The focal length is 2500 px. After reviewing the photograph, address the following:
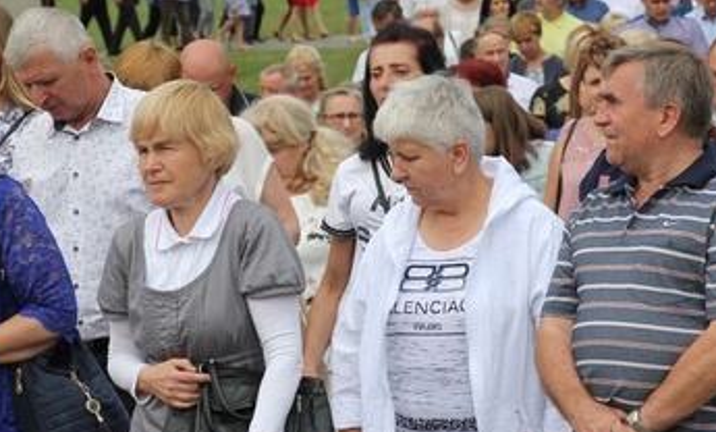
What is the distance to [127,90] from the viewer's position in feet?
25.7

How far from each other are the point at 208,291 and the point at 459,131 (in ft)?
2.59

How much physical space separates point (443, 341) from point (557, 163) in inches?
100

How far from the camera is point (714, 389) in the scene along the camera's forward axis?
5839 millimetres

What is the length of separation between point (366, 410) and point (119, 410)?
0.77 m

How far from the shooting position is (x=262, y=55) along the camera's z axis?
4181cm

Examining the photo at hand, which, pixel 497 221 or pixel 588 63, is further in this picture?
pixel 588 63

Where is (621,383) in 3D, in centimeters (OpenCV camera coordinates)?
(63, 40, 599)

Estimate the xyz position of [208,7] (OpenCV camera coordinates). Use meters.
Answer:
(-2.68, -3.75, 45.38)

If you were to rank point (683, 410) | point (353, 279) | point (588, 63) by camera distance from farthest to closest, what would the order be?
point (588, 63) → point (353, 279) → point (683, 410)

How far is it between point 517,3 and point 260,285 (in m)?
17.8

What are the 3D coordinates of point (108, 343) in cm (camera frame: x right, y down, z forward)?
(-73, 37, 737)

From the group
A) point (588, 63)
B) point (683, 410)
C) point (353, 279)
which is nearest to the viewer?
point (683, 410)

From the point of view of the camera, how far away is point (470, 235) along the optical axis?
21.8ft

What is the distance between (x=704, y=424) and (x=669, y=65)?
0.89 metres

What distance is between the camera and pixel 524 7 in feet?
74.4

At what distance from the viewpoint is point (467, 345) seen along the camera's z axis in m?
6.50

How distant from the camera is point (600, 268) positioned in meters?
6.07

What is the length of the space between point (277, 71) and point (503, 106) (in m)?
4.17

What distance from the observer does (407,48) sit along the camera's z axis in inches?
317

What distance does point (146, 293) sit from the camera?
662cm

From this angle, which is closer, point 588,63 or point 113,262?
point 113,262

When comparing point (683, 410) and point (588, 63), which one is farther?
point (588, 63)
